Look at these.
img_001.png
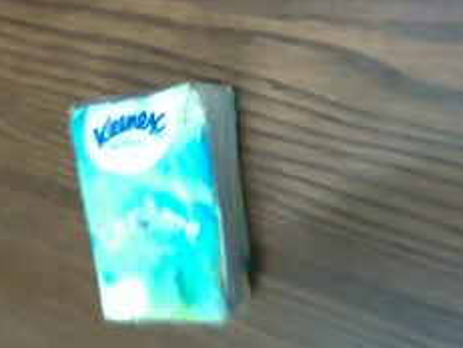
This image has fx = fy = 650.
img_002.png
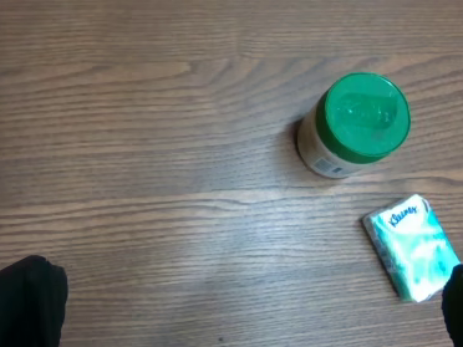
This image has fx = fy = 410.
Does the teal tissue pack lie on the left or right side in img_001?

left

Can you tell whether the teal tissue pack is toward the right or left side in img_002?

right

